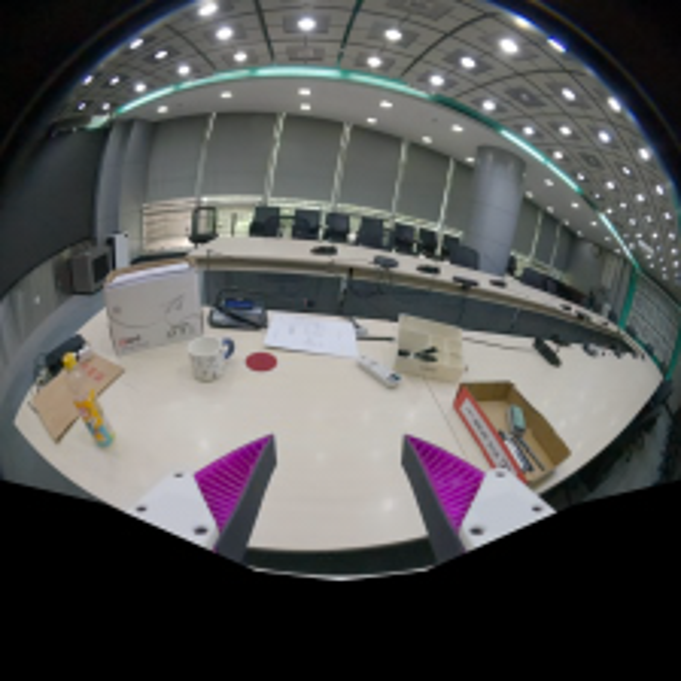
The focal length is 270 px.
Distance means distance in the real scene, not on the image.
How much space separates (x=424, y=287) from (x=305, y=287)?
102.2cm

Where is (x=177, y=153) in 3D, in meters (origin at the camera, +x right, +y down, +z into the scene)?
(-3.167, -3.612, 3.365)

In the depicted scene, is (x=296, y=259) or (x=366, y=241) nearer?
(x=296, y=259)

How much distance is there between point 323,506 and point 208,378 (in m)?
0.414

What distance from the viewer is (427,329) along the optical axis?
0.859 m

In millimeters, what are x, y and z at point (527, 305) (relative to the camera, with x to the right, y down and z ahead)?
(1966, -359, 2276)

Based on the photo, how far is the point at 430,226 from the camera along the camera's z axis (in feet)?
19.183

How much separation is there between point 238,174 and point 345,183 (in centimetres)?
217.9

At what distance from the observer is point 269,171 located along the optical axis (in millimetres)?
4257

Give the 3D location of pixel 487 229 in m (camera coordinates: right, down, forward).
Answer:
(2.559, -1.916, 3.820)

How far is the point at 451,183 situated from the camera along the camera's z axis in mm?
5351

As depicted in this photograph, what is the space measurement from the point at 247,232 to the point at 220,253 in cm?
339.6

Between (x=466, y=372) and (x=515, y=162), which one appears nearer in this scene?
(x=466, y=372)

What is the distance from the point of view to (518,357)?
1.007 metres

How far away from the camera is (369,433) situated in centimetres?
55.5

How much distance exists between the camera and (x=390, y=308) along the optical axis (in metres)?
2.414

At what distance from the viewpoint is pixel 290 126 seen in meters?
3.842

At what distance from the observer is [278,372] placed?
0.695m

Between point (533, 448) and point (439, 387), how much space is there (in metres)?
0.351

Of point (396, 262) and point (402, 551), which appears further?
point (396, 262)

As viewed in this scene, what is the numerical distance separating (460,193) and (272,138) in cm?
468.3

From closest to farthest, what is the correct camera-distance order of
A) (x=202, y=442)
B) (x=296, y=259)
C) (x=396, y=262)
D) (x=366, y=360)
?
(x=202, y=442), (x=366, y=360), (x=296, y=259), (x=396, y=262)

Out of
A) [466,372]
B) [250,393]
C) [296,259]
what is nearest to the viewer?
[250,393]
